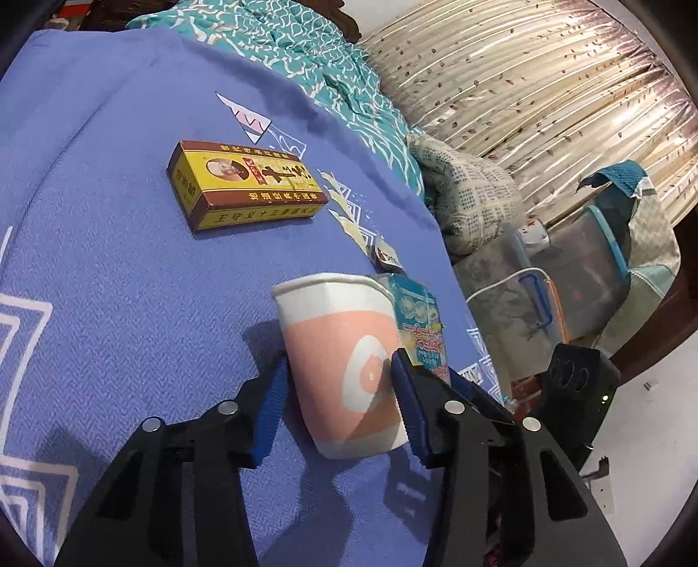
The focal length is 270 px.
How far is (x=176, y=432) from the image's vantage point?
0.06 meters

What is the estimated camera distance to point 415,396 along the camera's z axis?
84mm

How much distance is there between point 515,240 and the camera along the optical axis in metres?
0.60

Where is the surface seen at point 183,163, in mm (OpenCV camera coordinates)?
(-92, -75, 123)

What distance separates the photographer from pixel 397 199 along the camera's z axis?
48.7 cm

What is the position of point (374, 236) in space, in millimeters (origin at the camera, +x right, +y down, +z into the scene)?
(40, -70, 323)

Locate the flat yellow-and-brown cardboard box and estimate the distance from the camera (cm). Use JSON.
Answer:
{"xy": [244, 192], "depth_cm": 14.4}

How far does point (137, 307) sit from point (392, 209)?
1.437 feet

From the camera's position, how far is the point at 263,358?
130 millimetres

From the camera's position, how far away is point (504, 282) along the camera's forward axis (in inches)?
25.08

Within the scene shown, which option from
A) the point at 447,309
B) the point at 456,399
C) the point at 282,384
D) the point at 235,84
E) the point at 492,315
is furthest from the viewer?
the point at 492,315

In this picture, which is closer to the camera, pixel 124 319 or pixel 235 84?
pixel 124 319

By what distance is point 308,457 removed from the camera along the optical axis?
119 mm

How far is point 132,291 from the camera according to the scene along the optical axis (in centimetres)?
9.1

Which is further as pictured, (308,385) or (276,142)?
(276,142)

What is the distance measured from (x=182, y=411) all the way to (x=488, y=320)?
29.77 inches

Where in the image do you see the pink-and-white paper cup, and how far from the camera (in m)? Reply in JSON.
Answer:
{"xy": [345, 362], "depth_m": 0.108}

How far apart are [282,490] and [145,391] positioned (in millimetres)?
76

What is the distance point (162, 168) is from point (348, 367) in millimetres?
162

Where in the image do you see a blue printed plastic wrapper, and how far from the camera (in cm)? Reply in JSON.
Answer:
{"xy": [419, 319], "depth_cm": 19.1}

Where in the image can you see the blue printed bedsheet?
(109, 262)
